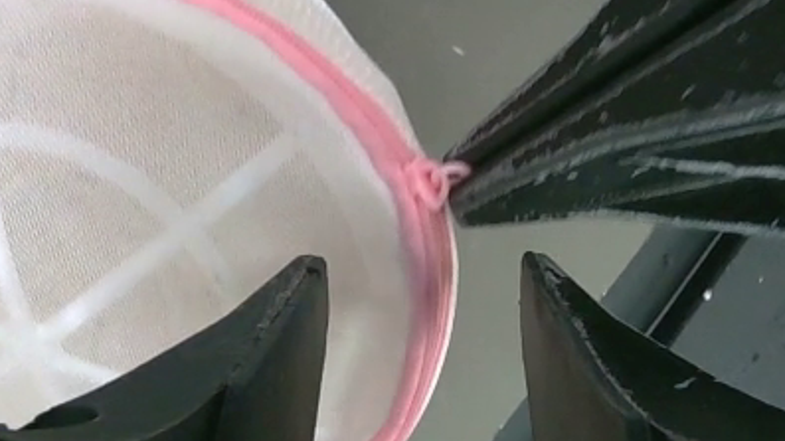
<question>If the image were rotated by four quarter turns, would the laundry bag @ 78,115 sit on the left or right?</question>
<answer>left</answer>
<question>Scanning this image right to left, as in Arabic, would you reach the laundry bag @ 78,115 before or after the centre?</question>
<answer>after</answer>
